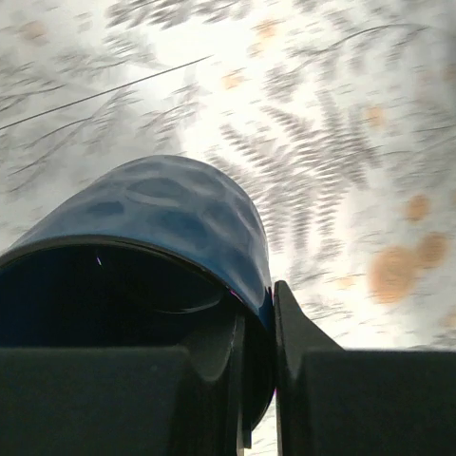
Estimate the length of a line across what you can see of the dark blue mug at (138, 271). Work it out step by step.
True size ≈ 6.7 cm
Endpoints: (15, 244), (270, 300)
Apparent size = √((270 − 15)² + (300 − 244)²) = 261 px
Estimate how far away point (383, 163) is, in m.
0.303
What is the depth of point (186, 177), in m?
0.139
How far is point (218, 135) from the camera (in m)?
0.255
